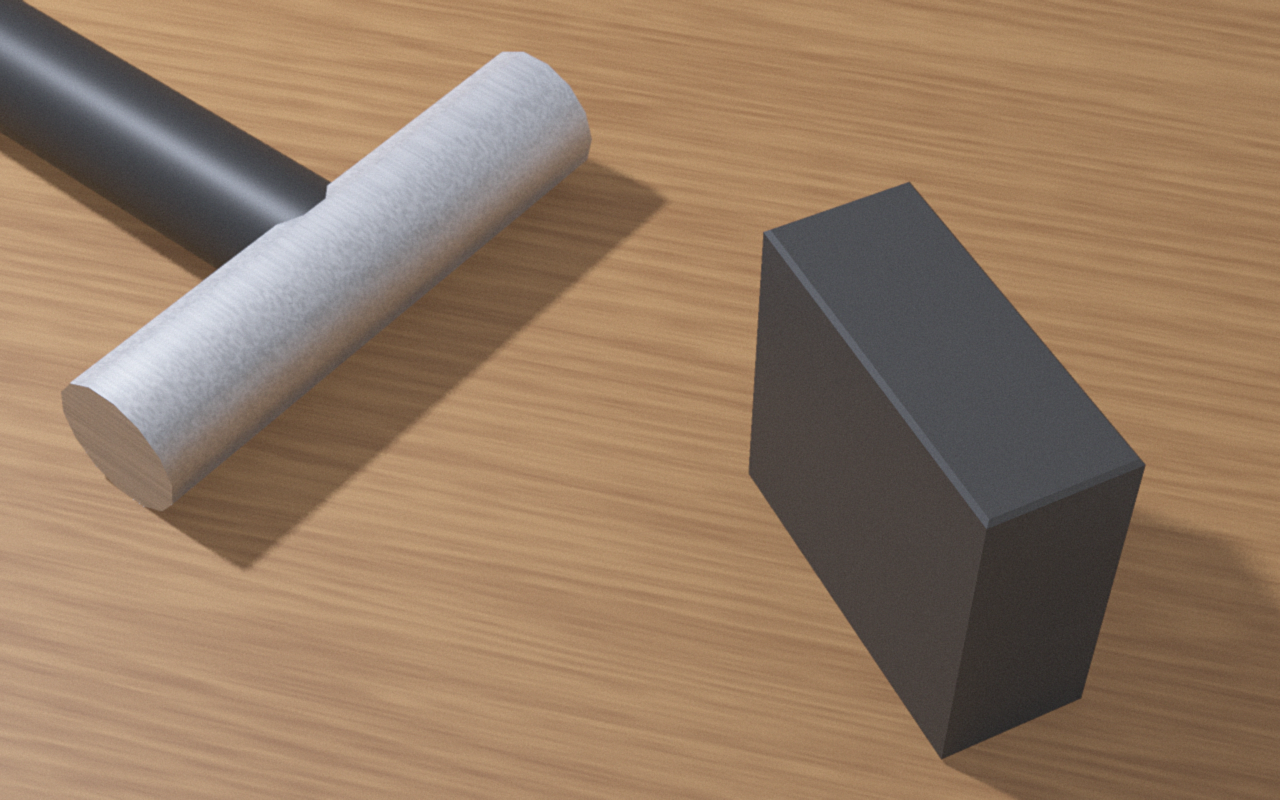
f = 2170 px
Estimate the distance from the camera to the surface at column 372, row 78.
Approx. 45.0 centimetres.
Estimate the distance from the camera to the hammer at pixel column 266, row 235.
Approx. 38.4 centimetres.
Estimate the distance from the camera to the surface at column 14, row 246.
Approx. 41.7 centimetres.
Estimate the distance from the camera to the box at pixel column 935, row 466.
Approx. 30.5 centimetres.
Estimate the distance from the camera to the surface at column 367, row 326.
Approx. 38.5 centimetres.
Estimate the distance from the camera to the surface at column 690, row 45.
Approx. 45.7 centimetres.
